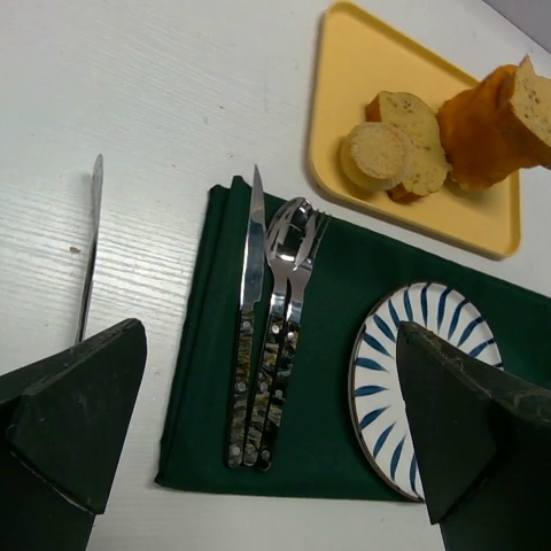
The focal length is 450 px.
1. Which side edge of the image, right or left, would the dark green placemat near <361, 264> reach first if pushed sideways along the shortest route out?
Right
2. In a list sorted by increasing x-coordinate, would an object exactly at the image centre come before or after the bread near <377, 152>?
Before
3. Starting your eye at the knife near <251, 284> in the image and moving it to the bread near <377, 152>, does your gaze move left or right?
Right
